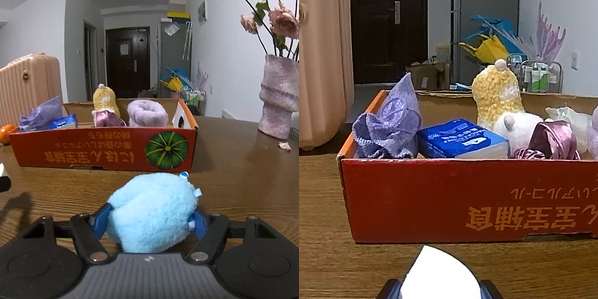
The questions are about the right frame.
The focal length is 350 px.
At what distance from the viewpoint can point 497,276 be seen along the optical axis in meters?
0.229

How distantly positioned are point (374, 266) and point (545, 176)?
13.6cm

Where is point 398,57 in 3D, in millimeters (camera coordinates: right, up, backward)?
(-666, 1270, -4687)

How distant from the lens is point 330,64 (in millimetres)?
406

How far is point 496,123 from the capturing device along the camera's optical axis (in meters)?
0.381

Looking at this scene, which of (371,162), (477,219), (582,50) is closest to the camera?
(371,162)

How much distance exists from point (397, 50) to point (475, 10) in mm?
2035

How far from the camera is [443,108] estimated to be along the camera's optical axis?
456 mm

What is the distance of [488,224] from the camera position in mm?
256

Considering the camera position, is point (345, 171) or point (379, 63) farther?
point (379, 63)

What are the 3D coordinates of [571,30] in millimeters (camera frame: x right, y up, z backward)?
(687, 688, -1841)

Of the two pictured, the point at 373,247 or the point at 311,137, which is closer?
the point at 373,247

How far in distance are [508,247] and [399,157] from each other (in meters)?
0.107

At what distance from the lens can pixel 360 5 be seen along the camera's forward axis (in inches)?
171.93

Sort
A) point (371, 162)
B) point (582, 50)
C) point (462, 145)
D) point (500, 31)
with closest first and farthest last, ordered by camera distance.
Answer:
1. point (371, 162)
2. point (462, 145)
3. point (582, 50)
4. point (500, 31)

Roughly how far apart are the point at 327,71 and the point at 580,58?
1.634 metres

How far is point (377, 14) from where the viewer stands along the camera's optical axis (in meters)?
4.431

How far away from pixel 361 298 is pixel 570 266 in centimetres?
14.9

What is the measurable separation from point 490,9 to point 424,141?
2820 mm

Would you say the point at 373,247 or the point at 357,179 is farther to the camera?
the point at 373,247

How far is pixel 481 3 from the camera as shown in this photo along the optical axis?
2.824 m

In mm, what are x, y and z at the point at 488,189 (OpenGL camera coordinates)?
(28, -27, -243)

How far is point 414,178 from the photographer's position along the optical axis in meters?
0.238
